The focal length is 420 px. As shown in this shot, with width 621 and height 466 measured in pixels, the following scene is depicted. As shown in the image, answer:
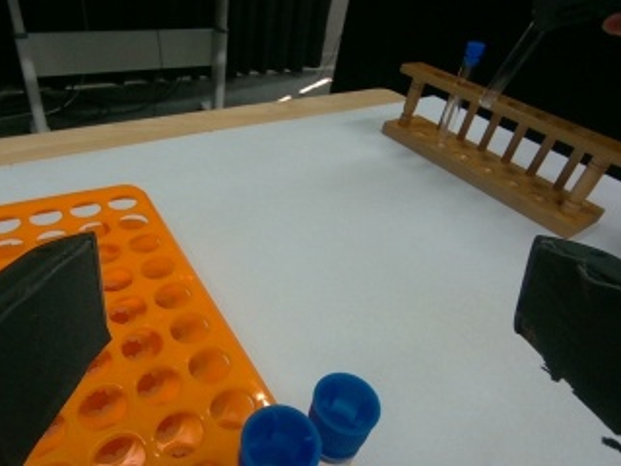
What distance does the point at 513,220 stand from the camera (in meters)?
0.425

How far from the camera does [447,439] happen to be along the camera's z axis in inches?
8.98

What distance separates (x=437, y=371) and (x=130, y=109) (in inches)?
77.99

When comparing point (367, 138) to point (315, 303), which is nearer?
point (315, 303)

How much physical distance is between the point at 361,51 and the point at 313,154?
1.164m

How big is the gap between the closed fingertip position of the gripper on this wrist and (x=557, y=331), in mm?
58

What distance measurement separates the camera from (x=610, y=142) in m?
0.386

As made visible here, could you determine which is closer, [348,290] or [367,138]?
[348,290]

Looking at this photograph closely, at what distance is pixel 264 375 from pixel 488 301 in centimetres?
18.0

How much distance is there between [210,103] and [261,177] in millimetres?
1783

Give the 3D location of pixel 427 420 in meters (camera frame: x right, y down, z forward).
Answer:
(0.063, 0.102, 0.235)

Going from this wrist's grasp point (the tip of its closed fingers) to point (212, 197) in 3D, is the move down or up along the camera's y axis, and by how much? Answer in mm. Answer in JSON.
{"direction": "up", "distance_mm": 39}

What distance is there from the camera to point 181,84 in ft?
7.289

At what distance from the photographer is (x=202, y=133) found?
1.662 feet

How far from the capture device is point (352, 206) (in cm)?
39.3

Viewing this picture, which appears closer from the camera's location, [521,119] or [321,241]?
[321,241]

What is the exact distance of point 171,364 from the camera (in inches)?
6.89

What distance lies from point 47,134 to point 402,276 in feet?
1.322

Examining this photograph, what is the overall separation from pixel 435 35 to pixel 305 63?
1631mm

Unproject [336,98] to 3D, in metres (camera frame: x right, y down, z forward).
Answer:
(0.040, -0.215, 0.677)

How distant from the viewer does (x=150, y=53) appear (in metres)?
1.646

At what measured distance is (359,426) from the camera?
0.332 ft

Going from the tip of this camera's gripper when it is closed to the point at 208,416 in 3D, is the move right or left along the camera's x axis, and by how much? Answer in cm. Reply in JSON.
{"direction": "left", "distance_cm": 3.8}

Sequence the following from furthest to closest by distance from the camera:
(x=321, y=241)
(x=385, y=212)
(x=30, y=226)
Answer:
(x=385, y=212) → (x=321, y=241) → (x=30, y=226)

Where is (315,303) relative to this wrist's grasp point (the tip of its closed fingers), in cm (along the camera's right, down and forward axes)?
(0.4, 4.0, 17.3)

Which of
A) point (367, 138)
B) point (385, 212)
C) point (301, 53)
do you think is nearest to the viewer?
point (385, 212)

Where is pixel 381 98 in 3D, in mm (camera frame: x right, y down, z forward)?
(116, -225, 715)
